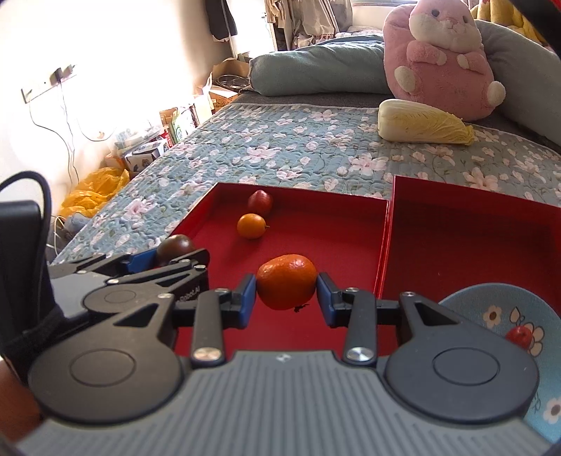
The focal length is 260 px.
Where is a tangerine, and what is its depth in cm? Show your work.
Position in the image: (285, 279)
Endpoints: (280, 256), (294, 307)
Span in pixels = sqrt((294 - 280)^2 + (307 - 256)^2) = 53 px
Physical span: about 2.9 cm
Depth = focal length * physical span / span in pixels = 260 * 2.9 / 53 = 14.2 cm
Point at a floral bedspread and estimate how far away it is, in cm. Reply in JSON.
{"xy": [302, 146], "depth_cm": 48.7}
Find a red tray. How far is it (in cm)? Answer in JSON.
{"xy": [336, 230], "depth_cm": 30.6}
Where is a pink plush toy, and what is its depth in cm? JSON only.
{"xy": [435, 60], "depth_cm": 44.1}
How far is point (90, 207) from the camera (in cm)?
95.7
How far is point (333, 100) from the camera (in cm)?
67.2
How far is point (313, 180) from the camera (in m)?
0.396
